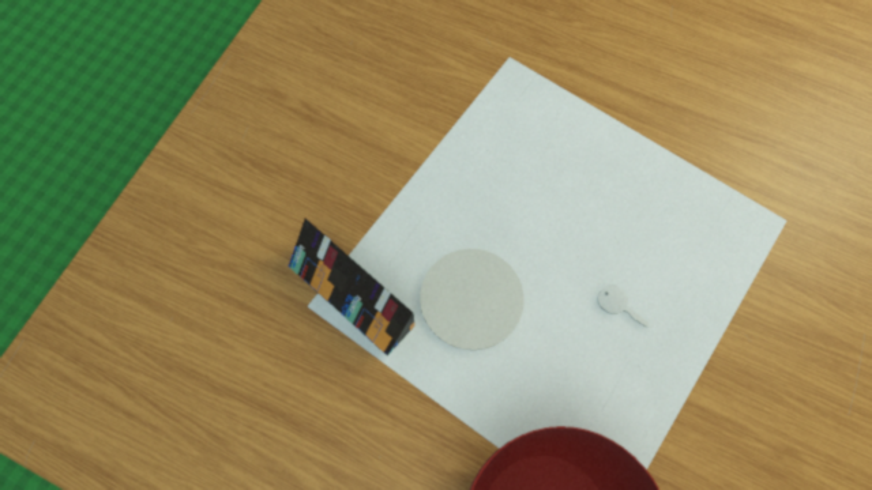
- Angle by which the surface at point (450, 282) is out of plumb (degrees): 90
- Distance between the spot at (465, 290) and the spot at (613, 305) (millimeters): 144
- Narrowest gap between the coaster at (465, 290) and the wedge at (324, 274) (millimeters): 11
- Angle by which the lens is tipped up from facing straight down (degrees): 20
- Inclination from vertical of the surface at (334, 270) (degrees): 34
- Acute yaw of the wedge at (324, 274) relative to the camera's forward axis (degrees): 50
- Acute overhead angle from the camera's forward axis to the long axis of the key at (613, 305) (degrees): 51
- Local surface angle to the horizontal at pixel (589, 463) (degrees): 66
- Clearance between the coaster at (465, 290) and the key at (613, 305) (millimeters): 72
